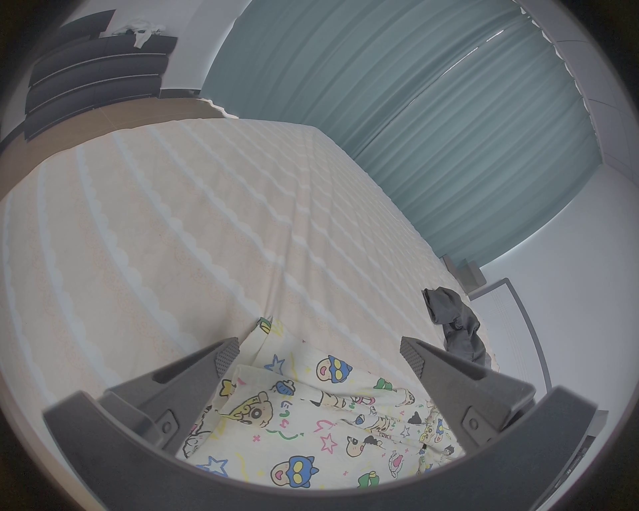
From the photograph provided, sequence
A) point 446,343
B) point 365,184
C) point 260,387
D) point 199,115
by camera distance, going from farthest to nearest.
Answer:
1. point 199,115
2. point 365,184
3. point 446,343
4. point 260,387

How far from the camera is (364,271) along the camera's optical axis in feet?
1.267

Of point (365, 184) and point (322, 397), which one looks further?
point (365, 184)

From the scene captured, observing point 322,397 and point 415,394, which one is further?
point 415,394

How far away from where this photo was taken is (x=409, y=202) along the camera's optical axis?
4.350 feet

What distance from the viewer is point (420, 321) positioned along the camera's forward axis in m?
0.451

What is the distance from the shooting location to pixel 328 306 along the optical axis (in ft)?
0.873

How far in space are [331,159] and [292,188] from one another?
47.0 centimetres

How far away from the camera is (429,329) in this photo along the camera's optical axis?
18.19 inches

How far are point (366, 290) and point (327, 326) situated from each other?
5.66 inches

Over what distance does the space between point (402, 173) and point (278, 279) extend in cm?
138.0

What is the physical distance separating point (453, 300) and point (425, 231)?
1.043 m

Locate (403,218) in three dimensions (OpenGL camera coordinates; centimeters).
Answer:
(56.2, 24.3, -105.7)

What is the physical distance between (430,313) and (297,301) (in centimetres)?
53.0

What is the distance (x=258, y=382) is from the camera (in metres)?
0.125

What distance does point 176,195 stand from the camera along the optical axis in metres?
0.192

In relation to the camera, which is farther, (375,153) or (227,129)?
(375,153)

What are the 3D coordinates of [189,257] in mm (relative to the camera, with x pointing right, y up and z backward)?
(-149, -2, -170)

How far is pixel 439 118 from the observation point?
0.865 metres

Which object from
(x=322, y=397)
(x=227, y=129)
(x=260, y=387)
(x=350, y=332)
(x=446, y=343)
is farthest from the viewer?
(x=446, y=343)

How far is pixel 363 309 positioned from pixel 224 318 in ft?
0.798

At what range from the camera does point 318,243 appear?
1.089ft

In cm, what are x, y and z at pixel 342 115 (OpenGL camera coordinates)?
(17.6, 103.9, -105.7)
